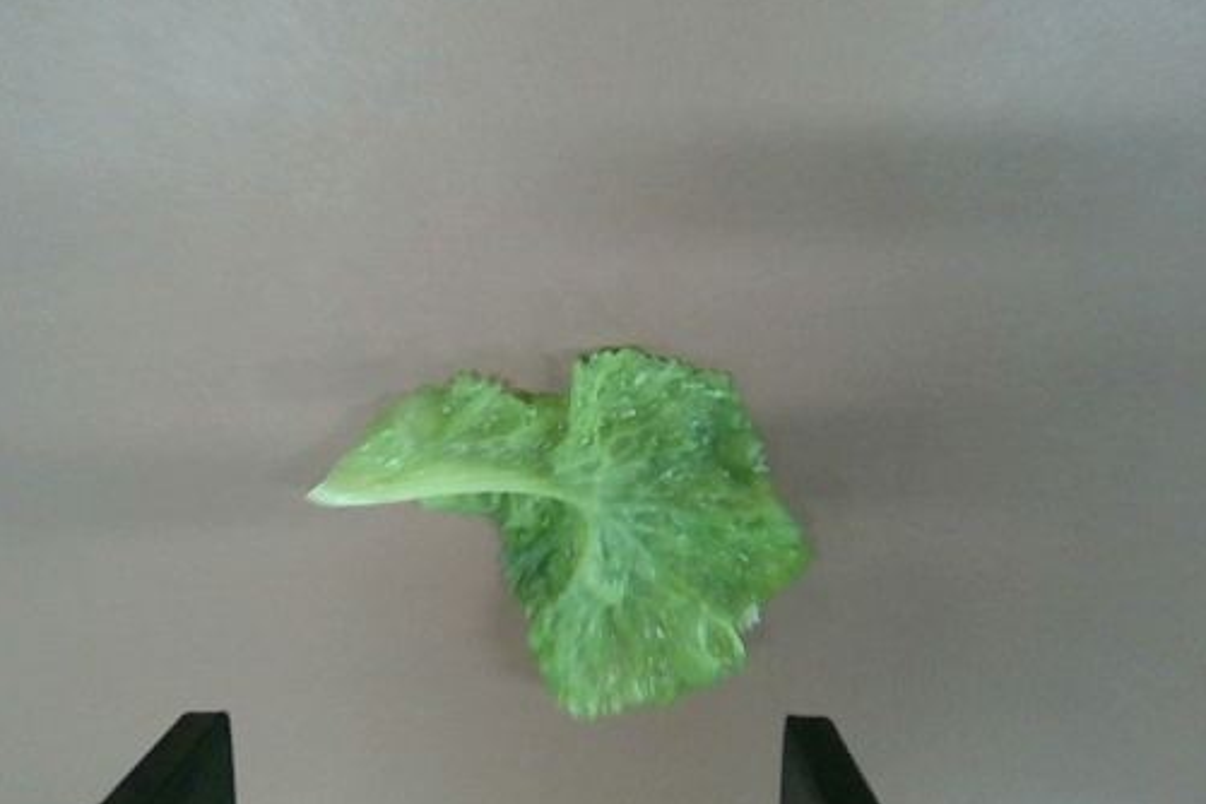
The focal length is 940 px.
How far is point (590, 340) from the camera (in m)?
0.33
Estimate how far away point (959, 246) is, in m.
0.31
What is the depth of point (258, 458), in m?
0.34
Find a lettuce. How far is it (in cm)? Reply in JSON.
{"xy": [651, 540], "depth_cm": 33.1}
